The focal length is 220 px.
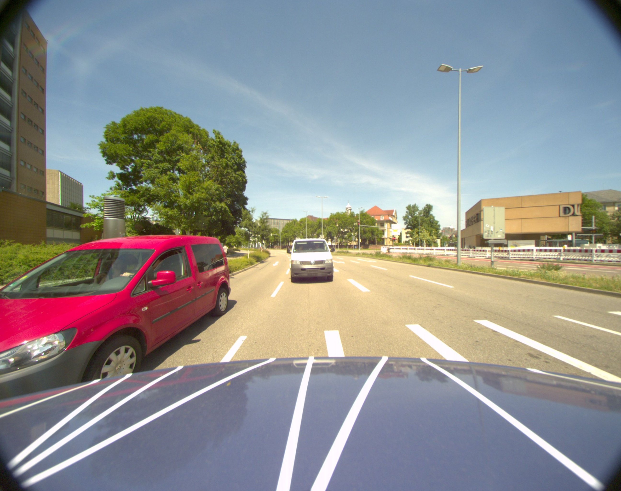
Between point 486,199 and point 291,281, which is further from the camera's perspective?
point 486,199

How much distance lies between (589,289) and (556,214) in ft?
95.5

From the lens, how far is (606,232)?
73.4m

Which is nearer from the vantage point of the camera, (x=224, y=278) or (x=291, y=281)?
(x=224, y=278)

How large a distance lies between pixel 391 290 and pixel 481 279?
4.69m

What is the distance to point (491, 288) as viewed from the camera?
7.70 m

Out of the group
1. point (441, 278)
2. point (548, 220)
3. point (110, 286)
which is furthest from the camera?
point (548, 220)

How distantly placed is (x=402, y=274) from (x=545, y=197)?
94.8 feet

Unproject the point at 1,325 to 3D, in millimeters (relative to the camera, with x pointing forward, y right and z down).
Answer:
(2092, -2972, 743)

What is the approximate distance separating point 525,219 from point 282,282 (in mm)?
33295

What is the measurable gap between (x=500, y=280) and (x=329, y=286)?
698 centimetres

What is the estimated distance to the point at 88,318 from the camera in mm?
2210

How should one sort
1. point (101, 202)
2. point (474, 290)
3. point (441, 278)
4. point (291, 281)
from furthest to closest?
point (101, 202) > point (441, 278) > point (291, 281) > point (474, 290)

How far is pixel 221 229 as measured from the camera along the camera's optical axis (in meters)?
33.4

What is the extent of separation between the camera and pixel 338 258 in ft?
86.9

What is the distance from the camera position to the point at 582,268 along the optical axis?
45.2 feet

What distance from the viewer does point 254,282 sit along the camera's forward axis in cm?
1046

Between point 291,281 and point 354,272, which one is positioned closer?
point 291,281

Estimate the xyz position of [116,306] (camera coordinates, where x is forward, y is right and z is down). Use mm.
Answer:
(2455, -2196, 662)

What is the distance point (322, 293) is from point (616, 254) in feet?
68.1

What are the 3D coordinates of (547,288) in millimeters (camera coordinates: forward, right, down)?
(7157, 7734, 1318)

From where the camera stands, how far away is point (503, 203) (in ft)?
93.0

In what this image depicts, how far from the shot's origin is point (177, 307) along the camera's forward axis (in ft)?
11.0
